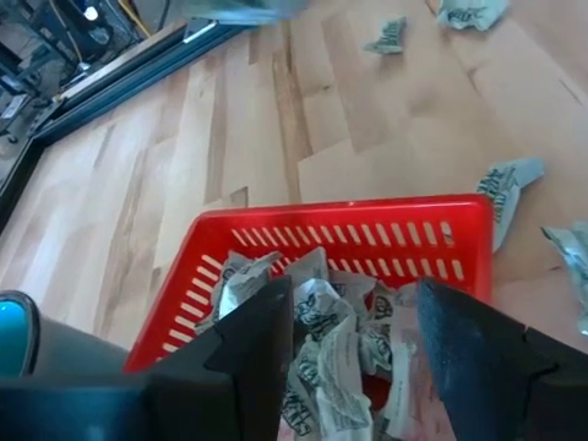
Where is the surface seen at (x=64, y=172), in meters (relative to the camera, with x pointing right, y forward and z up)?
(-0.294, 0.528, 0.062)

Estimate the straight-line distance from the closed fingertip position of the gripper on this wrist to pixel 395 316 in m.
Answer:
0.08

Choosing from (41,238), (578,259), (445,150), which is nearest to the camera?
(578,259)

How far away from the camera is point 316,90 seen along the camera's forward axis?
35.0 cm

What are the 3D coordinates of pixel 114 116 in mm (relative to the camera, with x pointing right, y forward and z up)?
(-243, 556, 141)

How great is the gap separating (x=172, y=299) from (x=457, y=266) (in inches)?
5.50

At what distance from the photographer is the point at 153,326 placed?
197 mm

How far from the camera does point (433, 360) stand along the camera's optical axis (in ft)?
0.31

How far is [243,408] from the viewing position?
0.06 meters

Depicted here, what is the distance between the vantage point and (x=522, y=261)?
7.09 inches

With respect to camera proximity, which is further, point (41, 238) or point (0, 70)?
point (0, 70)

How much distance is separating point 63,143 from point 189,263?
0.49 m

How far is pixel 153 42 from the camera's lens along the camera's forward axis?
0.61 metres

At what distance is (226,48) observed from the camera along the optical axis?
511 millimetres

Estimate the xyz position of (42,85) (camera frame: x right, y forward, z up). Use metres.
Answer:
(-2.244, 3.691, 1.210)

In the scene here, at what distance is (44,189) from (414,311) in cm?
51.9

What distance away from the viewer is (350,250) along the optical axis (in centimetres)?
19.0

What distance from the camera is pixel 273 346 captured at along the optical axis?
0.260 feet

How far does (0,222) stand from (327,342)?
528 millimetres

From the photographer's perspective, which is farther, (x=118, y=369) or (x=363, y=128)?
(x=363, y=128)

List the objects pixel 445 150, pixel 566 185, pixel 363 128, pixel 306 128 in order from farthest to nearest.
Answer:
pixel 306 128
pixel 363 128
pixel 445 150
pixel 566 185

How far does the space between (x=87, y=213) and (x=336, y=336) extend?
355 mm

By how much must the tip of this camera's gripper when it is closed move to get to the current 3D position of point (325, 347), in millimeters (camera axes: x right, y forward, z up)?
(-4, 58, -33)

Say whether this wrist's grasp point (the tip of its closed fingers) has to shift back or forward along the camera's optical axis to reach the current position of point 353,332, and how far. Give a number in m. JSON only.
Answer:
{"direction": "forward", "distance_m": 0.060}

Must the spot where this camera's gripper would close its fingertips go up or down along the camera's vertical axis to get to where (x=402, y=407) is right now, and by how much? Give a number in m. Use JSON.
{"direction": "down", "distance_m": 0.049}

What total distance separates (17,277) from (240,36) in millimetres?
374

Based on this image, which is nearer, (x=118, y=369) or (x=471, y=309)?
(x=471, y=309)
